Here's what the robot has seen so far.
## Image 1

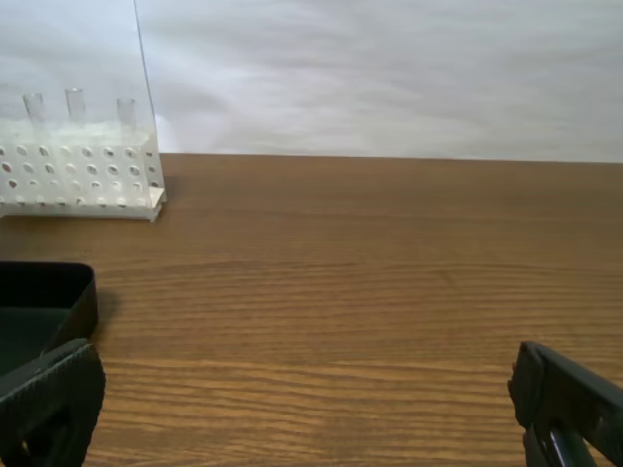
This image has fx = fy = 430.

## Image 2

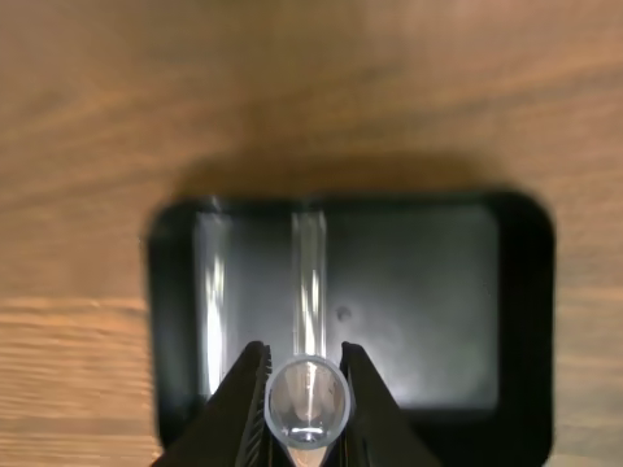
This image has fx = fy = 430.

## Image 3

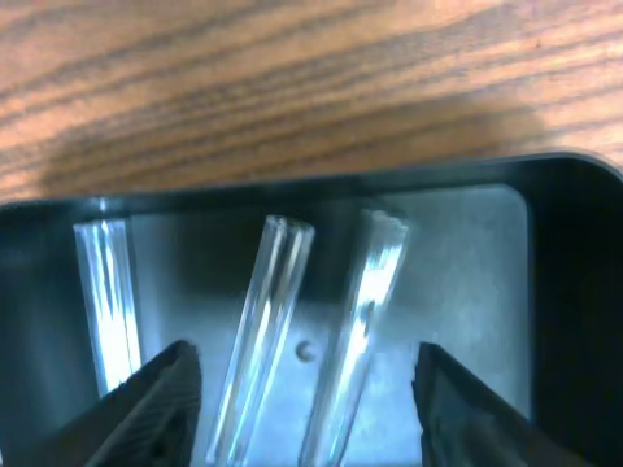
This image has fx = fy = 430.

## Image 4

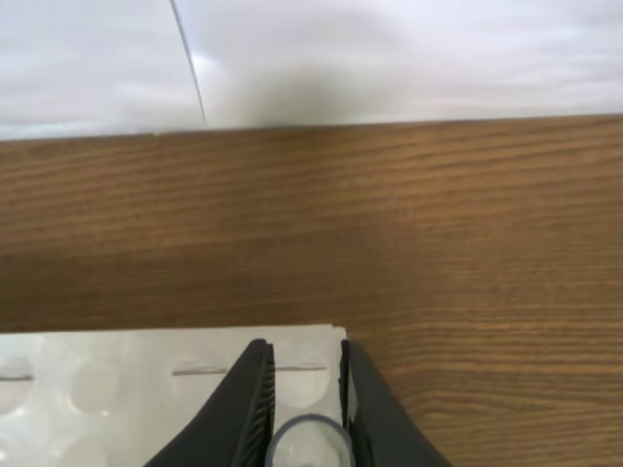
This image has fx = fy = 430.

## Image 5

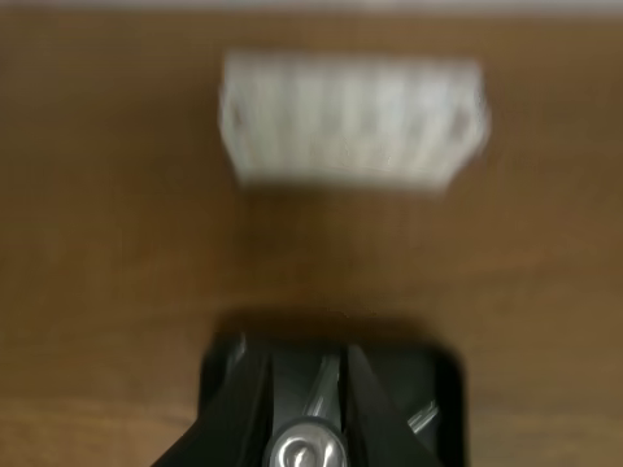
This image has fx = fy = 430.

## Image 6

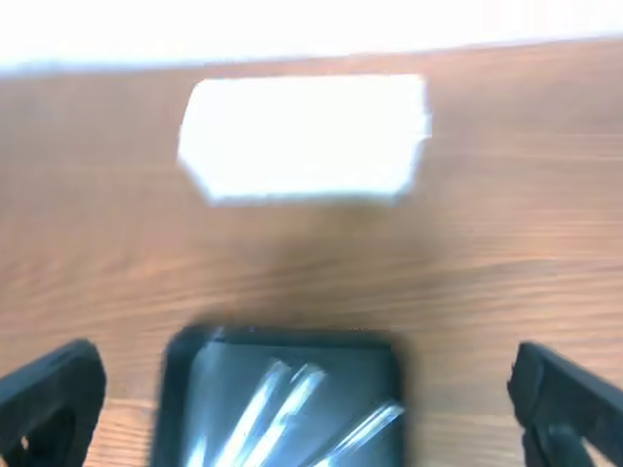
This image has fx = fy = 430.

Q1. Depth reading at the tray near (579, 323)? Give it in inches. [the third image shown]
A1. 5.1 inches

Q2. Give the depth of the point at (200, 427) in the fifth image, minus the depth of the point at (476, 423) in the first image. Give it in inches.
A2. -8.0 inches

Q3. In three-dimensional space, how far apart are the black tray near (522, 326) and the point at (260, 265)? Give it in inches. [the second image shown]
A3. 5.4 inches

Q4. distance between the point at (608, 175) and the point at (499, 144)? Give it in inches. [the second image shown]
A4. 2.3 inches

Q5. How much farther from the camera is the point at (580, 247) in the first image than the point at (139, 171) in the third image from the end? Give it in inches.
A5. 7.1 inches

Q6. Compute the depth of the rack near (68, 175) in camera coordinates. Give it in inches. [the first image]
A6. 17.2 inches

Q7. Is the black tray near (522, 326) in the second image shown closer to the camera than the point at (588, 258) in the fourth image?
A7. yes

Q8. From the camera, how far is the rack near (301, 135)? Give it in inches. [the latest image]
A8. 13.2 inches

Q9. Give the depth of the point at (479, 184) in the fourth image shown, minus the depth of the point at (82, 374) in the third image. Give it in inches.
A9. 4.3 inches

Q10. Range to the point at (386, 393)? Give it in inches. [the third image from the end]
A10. 2.9 inches

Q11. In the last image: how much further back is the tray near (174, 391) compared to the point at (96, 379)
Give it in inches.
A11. 10.1 inches

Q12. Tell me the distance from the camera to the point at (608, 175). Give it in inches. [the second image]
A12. 8.6 inches

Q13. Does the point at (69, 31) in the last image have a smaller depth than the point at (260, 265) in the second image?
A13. no

